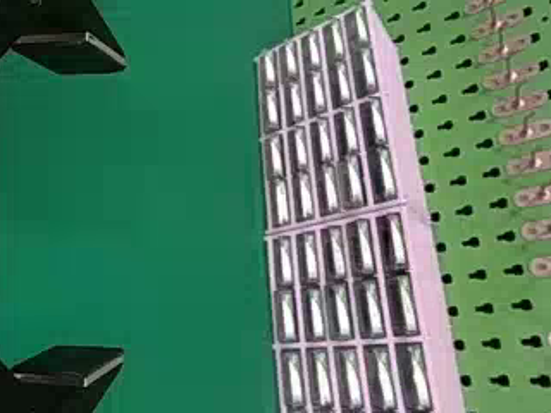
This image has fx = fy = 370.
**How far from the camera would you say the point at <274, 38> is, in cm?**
approx. 76.3 centimeters

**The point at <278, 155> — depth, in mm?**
approx. 593 millimeters

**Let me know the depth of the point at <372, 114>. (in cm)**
approx. 51.6 centimeters

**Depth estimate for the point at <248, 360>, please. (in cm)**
approx. 49.3 centimeters

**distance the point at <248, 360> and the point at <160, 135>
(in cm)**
approx. 31.1 centimeters

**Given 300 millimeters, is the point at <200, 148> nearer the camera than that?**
no

